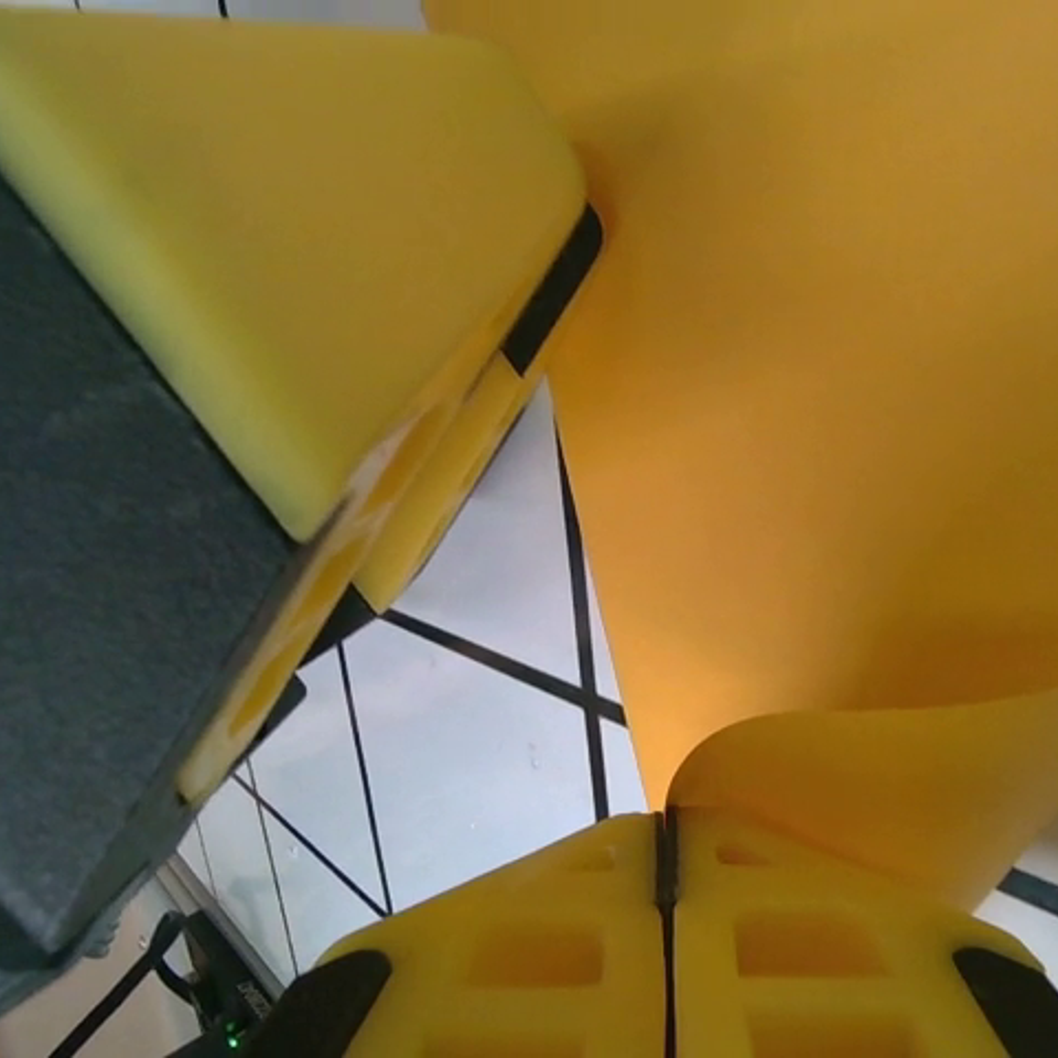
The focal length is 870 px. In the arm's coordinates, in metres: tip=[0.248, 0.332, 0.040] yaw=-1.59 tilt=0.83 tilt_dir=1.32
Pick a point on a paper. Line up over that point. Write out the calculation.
Paper: pixel (935, 397)
Spot straight below the gripper: (825, 761)
Error right in the picture ≈ 0.013 m
Error up in the picture ≈ 0.047 m
Picture right, in the arm's axes = (cos(yaw), sin(yaw)) = (cos(-1.59), sin(-1.59)) = (-0.019, -1.000)
Picture up, in the arm's axes = (-sin(yaw), cos(yaw)) = (1.000, -0.019)
Move = error right × picture right + error up × picture up = 0.013 × (-0.019, -1.000) + 0.047 × (1.000, -0.019) = (0.047, -0.014) m
Goal = tip + move = (0.248, 0.332) + (0.047, -0.014) = (0.295, 0.318) m
Distance to move = √(0.047² + (-0.014)²) = 0.049 m
Lined up before moving (within 0.02 m)? 0.049 ≥ 0.02, so no
